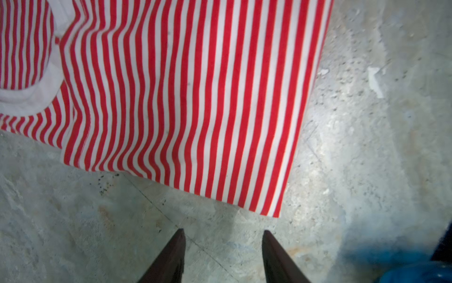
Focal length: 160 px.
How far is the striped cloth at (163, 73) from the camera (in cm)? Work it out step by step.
Actual size ≈ 21.1 cm
Opposite edges: (60, 47), (304, 109)
Size in pixels = sqrt((304 - 60)^2 + (109 - 47)^2) = 252 px
Depth = focal length * actual size / size in pixels = 160 * 21.1 / 252 = 13.4 cm
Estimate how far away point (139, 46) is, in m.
0.13
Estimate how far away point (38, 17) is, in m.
0.14
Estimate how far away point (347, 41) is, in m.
0.11
